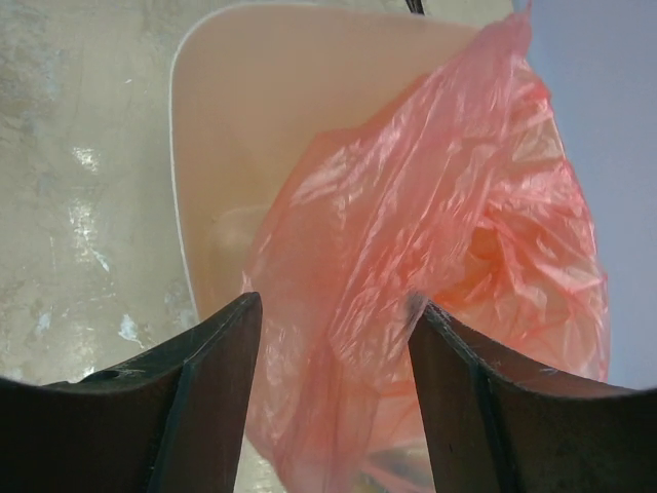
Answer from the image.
The depth of point [448, 473] is 10 cm.
From where the picture was taken, point [494, 357] is about 9 cm away.
Judging by eye, point [114, 423] is 5 cm from the camera.
Along the camera's viewing axis, point [119, 411] is 5 cm out.
Along the camera's viewing axis, point [474, 395] is 8 cm out.
From point [114, 423] to point [448, 473] it is 8 cm.
Point [106, 242] has a depth from the camera of 38 cm.
